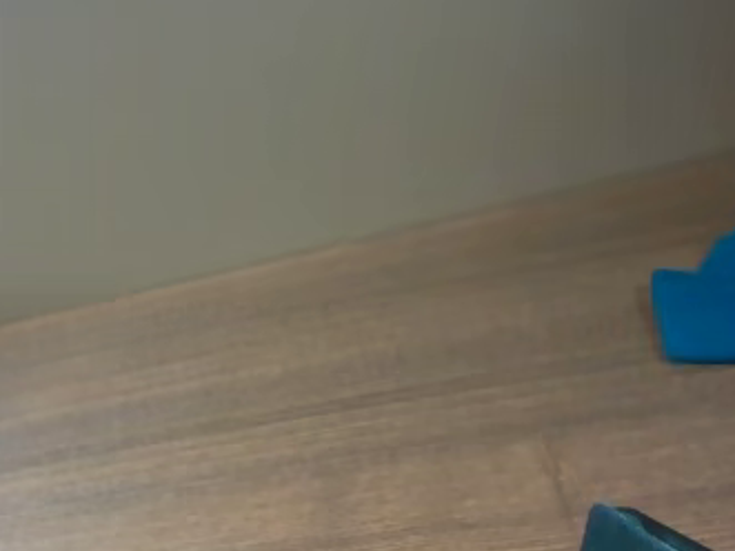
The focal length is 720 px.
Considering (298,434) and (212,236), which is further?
(212,236)

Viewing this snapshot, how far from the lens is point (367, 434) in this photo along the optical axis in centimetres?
40.0

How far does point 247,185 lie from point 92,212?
13.6 centimetres

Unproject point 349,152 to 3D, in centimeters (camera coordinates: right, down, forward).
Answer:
(-1.6, -9.8, 57.9)

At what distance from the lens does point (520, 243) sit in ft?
1.84

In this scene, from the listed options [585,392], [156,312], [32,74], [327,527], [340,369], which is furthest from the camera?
[156,312]

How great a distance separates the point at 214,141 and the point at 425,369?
0.839 feet

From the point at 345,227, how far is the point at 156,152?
16.8cm

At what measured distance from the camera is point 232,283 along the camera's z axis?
60.7cm

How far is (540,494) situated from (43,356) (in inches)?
16.02

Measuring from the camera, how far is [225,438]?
41.9 cm

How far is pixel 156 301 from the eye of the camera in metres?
0.61

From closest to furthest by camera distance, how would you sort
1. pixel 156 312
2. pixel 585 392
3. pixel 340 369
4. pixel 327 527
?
pixel 327 527, pixel 585 392, pixel 340 369, pixel 156 312

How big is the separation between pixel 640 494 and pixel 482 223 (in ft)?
1.00

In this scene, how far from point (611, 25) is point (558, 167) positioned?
0.11m

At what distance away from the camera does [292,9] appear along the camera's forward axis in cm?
52.0

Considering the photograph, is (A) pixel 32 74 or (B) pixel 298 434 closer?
(B) pixel 298 434

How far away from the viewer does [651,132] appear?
1.948 feet

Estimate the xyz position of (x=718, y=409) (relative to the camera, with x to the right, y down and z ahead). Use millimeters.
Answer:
(163, 64, 371)

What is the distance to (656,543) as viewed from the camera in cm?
8.7

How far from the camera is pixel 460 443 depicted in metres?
0.38

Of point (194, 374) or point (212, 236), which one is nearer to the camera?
point (194, 374)

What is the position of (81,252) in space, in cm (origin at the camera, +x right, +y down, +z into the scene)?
(-25.1, -2.1, 60.2)
